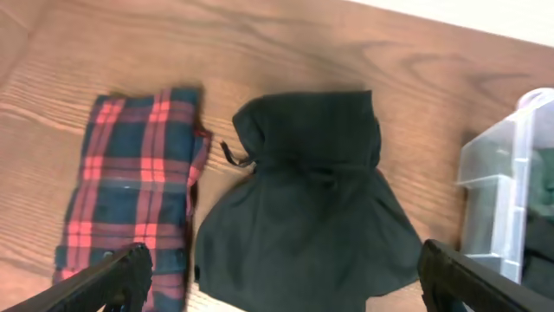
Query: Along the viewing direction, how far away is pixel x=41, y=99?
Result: 433 mm
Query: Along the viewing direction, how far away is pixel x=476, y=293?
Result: 64 mm
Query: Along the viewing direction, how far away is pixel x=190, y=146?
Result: 370 mm
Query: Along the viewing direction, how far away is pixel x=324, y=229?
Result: 343 mm
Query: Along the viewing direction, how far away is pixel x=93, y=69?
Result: 446 mm
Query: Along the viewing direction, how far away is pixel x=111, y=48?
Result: 456 mm
